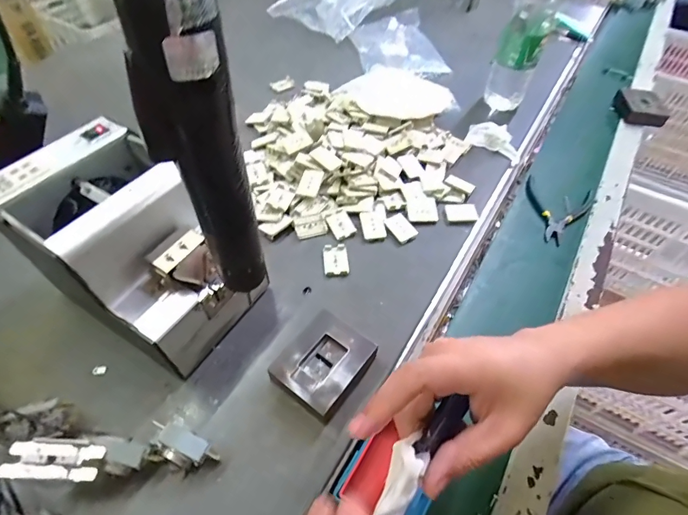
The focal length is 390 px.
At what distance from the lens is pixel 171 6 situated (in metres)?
0.141

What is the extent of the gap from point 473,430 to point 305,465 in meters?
0.162

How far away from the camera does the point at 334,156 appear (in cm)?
51.1

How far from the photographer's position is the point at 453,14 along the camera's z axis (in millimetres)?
875

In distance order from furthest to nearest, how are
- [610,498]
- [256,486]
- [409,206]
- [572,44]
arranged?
[572,44], [409,206], [610,498], [256,486]

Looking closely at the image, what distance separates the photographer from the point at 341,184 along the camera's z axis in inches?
19.57

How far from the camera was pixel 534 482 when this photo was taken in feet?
1.135

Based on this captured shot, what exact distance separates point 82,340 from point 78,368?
2.9cm

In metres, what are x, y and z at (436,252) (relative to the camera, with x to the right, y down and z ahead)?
(0.110, -0.006, 0.464)

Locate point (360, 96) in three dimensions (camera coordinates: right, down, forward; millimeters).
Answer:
(27, -259, 628)

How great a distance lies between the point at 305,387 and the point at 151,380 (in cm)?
14.9

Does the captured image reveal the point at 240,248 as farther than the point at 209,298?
No

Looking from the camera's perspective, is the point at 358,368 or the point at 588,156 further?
the point at 588,156

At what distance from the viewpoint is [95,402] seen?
1.138ft

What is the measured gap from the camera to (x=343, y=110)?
580 millimetres

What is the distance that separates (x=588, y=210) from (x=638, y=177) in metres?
1.025

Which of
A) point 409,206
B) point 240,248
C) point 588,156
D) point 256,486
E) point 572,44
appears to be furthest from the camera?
point 572,44

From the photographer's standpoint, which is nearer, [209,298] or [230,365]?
[209,298]

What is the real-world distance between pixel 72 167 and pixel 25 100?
178mm

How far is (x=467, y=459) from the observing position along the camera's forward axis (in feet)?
0.708

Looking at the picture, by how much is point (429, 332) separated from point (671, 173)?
1360 millimetres

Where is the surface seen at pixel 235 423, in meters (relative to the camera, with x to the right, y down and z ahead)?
(-0.095, 0.146, 0.342)

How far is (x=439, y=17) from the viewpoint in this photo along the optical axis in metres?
0.904
